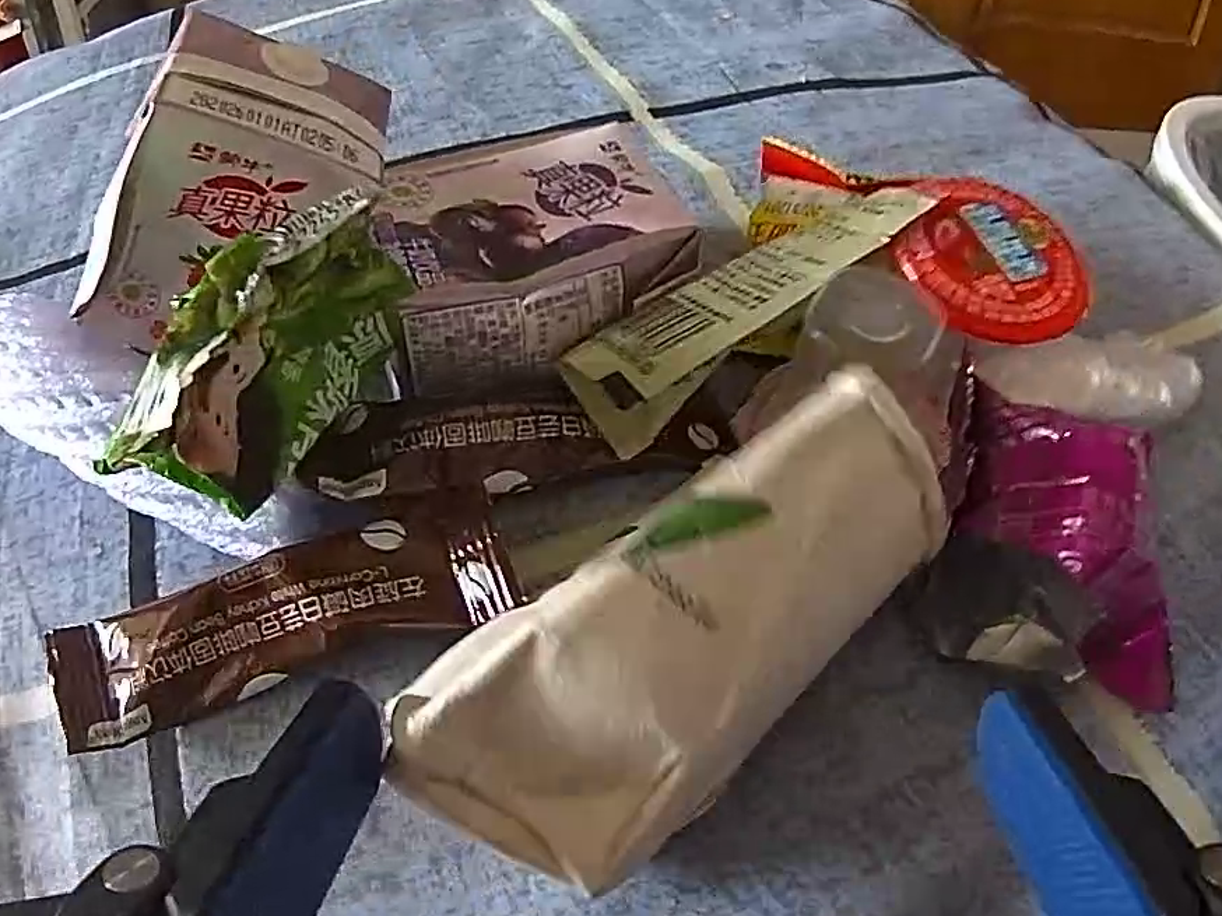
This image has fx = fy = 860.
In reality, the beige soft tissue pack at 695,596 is 3.3 centimetres wide.
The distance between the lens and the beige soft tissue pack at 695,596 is 11.1 centimetres.
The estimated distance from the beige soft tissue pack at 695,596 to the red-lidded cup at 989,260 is 10.4 centimetres.
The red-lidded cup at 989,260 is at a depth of 16.9 centimetres.
